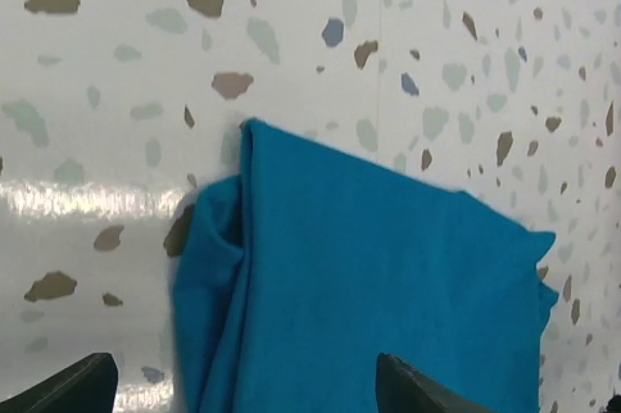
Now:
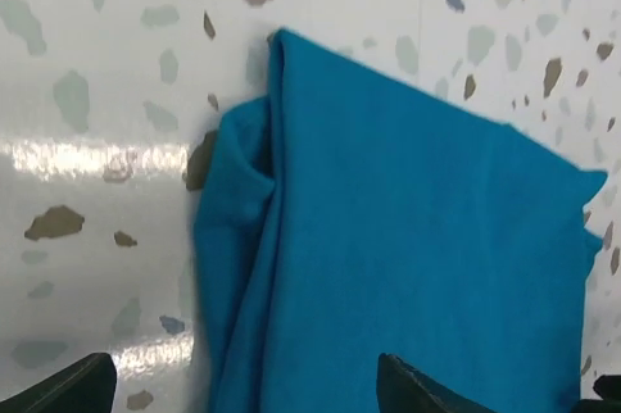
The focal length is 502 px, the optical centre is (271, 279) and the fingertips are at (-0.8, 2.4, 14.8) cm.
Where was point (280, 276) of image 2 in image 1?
[248, 331]
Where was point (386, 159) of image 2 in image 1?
[347, 226]
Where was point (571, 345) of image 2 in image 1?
[529, 393]
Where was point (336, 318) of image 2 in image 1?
[301, 368]
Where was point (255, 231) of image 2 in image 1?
[227, 291]
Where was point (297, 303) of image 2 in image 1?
[264, 355]
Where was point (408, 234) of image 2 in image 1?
[368, 291]
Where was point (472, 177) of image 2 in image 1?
[428, 240]
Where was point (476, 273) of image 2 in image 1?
[435, 326]
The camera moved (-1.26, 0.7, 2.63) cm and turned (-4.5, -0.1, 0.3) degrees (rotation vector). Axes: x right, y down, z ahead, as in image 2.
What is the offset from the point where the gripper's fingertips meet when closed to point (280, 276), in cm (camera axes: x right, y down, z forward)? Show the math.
In image 1: (248, 331)
Lens distortion: small
With the camera's turn undone = (248, 331) rotated by (4.5, 0.1, -0.3) degrees = (249, 292)
Disparity in x = 249 - 280 = -31 px
Pixels from centre = 249 - 271 = -22 px
Depth = (focal length · move right - pixels from centre · move ahead) / disparity = (502 · (-1.26) - (-22) · 2.63) / (-31) = (-632.52 - (-57.86)) / (-31) = -574.66 / (-31) = 18.5 cm
Right of the camera = (x - centre x) · depth / focal length = (280 - 271) · 18.5 / 502 = 0.3 cm
Down from the camera = (y - centre y) · depth / focal length = (276 - 279) · 18.5 / 502 = -0.1 cm
From the fingertips = (right, down, depth) - fingertips = (0.3, -0.1, 18.5) - (-0.8, 2.4, 14.8) = (1.1, -2.5, 3.7) cm
If I closed now, would that point be between the fingertips? no
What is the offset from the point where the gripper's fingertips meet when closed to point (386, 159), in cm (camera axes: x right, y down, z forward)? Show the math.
In image 1: (347, 226)
Lens distortion: small
With the camera's turn undone = (347, 226) rotated by (4.5, 0.1, -0.3) degrees = (348, 185)
Disparity in x = 348 - 386 = -38 px
Pixels from centre = 348 - 271 = 77 px
Depth = (focal length · move right - pixels from centre · move ahead) / disparity = (502 · (-1.26) - 77 · 2.63) / (-38) = (-632.52 - 202.51) / (-38) = -835.03 / (-38) = 22.0 cm
Right of the camera = (x - centre x) · depth / focal length = (386 - 271) · 22.0 / 502 = 5.0 cm
Down from the camera = (y - centre y) · depth / focal length = (159 - 279) · 22.0 / 502 = -5.3 cm
From the fingertips = (right, down, depth) - fingertips = (5.0, -5.3, 22.0) - (-0.8, 2.4, 14.8) = (5.8, -7.7, 7.2) cm
If I closed now, would that point be between the fingertips? no
